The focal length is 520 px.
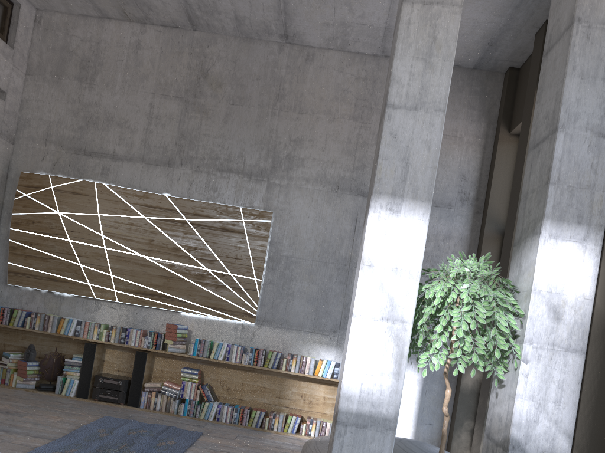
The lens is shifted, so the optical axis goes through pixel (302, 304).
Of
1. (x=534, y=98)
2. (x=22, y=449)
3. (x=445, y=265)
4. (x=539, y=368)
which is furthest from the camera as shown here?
(x=534, y=98)

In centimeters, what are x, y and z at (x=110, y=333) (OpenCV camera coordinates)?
(-249, 38, 674)

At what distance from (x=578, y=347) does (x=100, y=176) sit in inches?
243

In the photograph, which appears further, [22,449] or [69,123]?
[69,123]

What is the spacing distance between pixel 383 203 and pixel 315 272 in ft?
11.3

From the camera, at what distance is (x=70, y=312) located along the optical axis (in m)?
7.02

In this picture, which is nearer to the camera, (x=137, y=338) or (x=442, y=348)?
(x=442, y=348)

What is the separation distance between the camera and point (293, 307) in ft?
22.7

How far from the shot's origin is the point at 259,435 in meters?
6.37

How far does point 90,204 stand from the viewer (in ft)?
22.1

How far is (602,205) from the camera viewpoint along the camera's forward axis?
3.42 metres

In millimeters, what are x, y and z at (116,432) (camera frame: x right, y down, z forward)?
(-1948, 1342, 5416)

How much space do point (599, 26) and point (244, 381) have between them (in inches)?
207

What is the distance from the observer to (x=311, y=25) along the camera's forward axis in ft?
21.1

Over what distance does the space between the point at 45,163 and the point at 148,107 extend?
5.26ft

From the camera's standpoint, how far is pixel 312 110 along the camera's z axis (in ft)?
22.8

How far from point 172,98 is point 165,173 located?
3.37 ft

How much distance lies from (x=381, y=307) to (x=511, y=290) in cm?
107

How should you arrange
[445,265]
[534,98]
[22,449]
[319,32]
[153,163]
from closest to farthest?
[445,265], [22,449], [534,98], [319,32], [153,163]

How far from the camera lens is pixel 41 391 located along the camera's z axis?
6.74 metres

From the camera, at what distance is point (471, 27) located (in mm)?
5964

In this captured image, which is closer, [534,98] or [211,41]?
[534,98]

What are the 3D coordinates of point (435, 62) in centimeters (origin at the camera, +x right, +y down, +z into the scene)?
(90, -163, 349)
